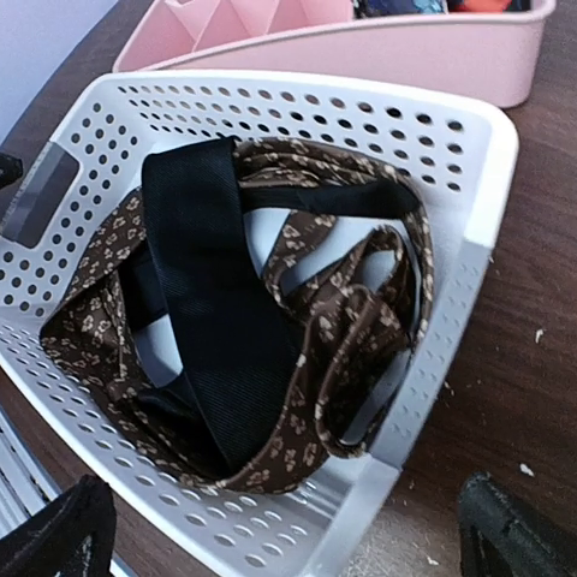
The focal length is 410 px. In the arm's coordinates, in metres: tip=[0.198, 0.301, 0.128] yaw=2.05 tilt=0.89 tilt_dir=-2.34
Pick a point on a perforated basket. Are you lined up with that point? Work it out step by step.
Perforated basket: pixel (454, 143)
Where the gripper would land if lowered vertically: (365, 477)
Offset right in the image ≈ 0.068 m
Offset up in the image ≈ 0.145 m
Image right, in the arm's axes = (cos(yaw), sin(yaw)) = (cos(2.05), sin(2.05)) = (-0.461, 0.887)
Image up, in the arm's axes = (-sin(yaw), cos(yaw)) = (-0.887, -0.461)
Move = offset right × image right + offset up × image up = 0.068 × (-0.461, 0.887) + 0.145 × (-0.887, -0.461) = (-0.160, -0.007) m
Goal = tip + move = (0.198, 0.301) + (-0.160, -0.007) = (0.038, 0.294) m
Distance to move = √((-0.160)² + (-0.007)²) = 0.160 m
Lined up (within 0.02 m)? 0.160 ≥ 0.02, so no
